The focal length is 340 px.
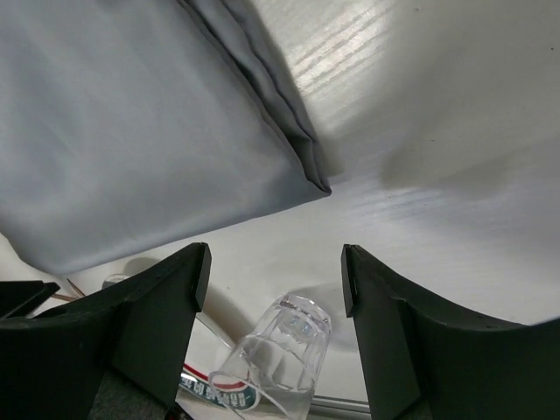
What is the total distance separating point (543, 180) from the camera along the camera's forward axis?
12.6cm

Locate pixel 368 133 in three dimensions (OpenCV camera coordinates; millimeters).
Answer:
(35, -32, 147)

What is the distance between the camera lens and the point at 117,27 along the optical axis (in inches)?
6.81

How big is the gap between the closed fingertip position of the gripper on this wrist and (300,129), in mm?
58

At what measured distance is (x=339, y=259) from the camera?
199 millimetres

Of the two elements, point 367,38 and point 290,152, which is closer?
point 367,38

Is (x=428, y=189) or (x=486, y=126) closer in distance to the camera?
(x=486, y=126)

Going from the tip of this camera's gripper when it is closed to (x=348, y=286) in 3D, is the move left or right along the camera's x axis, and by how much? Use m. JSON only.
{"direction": "right", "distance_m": 0.031}

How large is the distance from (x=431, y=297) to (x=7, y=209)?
1.676 feet

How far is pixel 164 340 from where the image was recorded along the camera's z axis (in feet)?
0.34

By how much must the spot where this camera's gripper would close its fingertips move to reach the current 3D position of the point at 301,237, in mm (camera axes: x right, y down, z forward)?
(14, -1, 54)

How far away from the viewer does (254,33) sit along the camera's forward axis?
0.14 m

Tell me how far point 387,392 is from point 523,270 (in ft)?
0.33

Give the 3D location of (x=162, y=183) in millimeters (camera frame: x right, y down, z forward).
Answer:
(-86, -17, 235)

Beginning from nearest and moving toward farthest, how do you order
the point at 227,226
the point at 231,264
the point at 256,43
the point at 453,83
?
the point at 453,83
the point at 256,43
the point at 227,226
the point at 231,264

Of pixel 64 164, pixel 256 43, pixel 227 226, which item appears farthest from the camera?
pixel 64 164

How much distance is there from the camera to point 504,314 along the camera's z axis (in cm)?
16.7

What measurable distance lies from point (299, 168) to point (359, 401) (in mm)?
224

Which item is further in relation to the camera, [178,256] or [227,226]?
[227,226]

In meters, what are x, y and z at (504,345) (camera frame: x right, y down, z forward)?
(0.027, 0.017, 0.043)

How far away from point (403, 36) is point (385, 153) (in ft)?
0.15

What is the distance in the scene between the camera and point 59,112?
24.1 cm

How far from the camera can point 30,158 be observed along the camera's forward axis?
0.994 ft

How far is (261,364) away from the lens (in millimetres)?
218

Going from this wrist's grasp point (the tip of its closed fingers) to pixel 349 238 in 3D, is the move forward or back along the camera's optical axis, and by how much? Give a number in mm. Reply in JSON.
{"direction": "forward", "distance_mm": 37}

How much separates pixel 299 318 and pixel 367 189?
0.369ft

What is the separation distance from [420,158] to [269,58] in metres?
0.08
